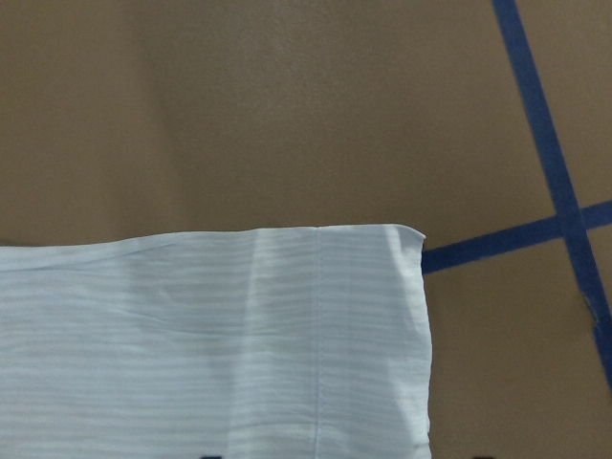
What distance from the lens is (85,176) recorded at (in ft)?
0.70

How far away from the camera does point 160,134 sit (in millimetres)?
211

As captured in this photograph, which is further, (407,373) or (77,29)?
(77,29)

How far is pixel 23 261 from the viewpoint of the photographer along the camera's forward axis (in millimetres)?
212

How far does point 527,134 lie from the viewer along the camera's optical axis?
0.20m

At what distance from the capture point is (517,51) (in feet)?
0.66

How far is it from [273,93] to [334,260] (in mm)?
84

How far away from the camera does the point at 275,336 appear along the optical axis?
0.20 m

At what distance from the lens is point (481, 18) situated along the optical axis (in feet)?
0.67

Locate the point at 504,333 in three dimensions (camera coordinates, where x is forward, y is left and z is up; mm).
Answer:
(196, -87, -47)

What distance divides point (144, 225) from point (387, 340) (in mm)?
124

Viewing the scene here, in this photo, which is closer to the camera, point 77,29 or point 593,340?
point 593,340

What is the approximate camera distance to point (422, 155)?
7.94 inches

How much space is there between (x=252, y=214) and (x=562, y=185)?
140 millimetres

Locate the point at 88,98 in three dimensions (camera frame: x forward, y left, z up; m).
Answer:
(0.214, 0.106, 0.063)

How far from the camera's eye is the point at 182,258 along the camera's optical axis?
0.21 metres

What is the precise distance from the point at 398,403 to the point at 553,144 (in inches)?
5.25

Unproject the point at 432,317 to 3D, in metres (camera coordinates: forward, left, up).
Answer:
(0.199, -0.056, -0.040)

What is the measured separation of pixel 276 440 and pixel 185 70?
176 mm

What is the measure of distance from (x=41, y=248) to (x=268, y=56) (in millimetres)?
142
